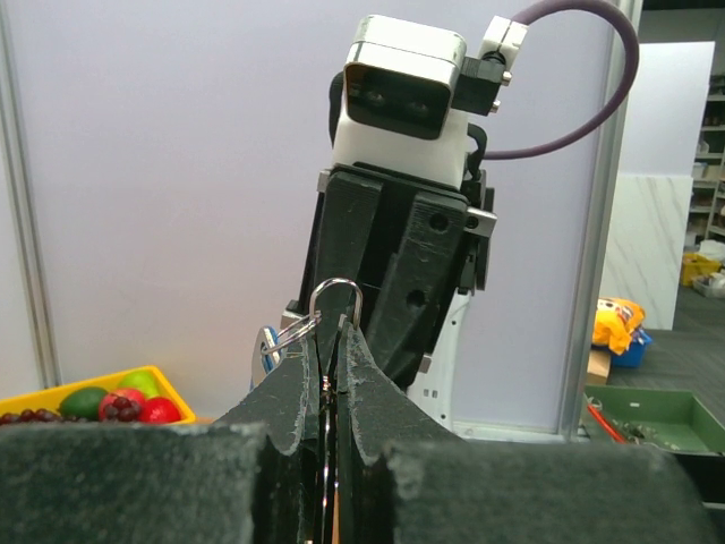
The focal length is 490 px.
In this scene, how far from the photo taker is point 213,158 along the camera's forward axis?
2.779 ft

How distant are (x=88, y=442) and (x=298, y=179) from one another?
2.729 ft

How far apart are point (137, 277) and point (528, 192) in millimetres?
721

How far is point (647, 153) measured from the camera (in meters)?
3.807

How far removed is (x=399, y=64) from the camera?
7.01 inches

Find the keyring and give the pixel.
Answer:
[335, 297]

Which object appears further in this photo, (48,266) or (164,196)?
(48,266)

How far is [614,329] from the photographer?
120.53 inches

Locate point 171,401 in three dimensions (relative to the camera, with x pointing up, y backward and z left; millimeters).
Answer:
(-221, -811, 326)

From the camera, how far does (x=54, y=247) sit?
3.020 feet

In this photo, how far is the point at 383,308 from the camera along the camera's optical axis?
0.198m

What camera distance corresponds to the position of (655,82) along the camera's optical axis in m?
3.688

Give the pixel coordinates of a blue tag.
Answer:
(266, 351)

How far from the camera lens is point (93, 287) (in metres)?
0.932

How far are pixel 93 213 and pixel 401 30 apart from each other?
2.901ft

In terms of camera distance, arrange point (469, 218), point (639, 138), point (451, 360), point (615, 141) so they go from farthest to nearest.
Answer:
point (639, 138), point (615, 141), point (451, 360), point (469, 218)

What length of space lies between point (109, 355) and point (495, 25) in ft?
3.259

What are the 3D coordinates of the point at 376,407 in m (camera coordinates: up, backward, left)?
(-0.024, -0.085, -0.002)

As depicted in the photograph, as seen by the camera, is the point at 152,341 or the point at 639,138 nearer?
the point at 152,341
